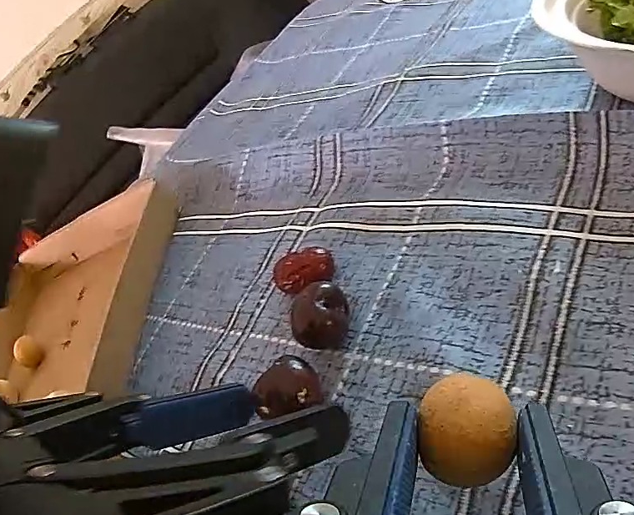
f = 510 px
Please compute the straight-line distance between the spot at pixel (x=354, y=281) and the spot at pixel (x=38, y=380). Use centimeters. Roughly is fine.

roughly 28 centimeters

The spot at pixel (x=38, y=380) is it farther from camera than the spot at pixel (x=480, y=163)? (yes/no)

yes

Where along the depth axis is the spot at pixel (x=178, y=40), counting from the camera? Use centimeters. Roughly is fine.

roughly 117 centimeters

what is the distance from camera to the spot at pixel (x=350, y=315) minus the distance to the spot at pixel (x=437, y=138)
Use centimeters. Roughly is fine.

roughly -4 centimeters

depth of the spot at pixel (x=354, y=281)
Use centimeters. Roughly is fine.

roughly 24 centimeters

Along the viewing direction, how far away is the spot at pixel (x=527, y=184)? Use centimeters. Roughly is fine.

roughly 22 centimeters

